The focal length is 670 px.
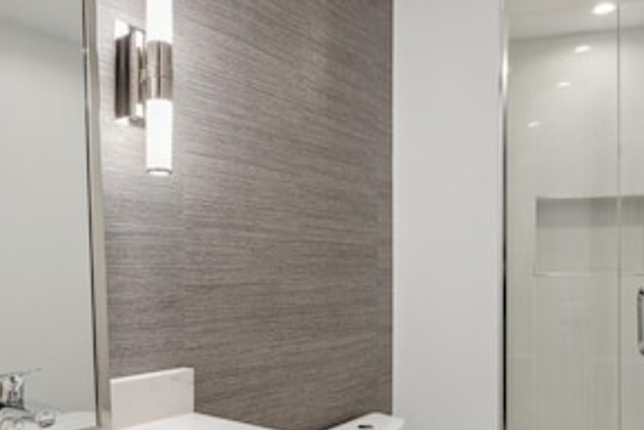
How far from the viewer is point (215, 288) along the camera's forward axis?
160 cm

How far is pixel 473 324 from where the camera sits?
231cm

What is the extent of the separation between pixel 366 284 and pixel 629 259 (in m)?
1.09

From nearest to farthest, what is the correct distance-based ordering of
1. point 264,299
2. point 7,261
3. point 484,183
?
point 7,261, point 264,299, point 484,183

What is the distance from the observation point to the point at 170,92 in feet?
4.52

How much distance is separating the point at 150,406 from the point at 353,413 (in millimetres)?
917

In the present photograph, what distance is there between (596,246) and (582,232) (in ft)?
0.24

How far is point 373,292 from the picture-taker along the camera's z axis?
230cm

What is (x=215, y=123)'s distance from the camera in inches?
64.7

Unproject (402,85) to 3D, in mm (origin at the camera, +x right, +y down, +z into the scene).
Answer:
(288, -462, 2506)

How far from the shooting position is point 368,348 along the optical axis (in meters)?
2.25

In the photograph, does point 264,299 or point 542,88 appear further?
point 542,88

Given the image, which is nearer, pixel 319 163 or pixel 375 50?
pixel 319 163

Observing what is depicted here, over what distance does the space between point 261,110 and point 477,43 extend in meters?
0.95

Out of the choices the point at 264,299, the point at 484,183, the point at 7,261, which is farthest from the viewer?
the point at 484,183

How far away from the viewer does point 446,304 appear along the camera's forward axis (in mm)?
2365

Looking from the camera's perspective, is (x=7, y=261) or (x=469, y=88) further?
(x=469, y=88)

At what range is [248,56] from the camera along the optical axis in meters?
1.78

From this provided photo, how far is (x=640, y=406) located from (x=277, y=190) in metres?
1.75

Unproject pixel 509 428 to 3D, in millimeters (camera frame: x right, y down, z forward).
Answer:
(658, 759, 2334)

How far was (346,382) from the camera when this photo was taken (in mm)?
2103

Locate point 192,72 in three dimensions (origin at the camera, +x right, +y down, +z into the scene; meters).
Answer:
(-0.31, -0.33, 1.59)

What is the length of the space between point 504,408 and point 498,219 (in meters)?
0.64
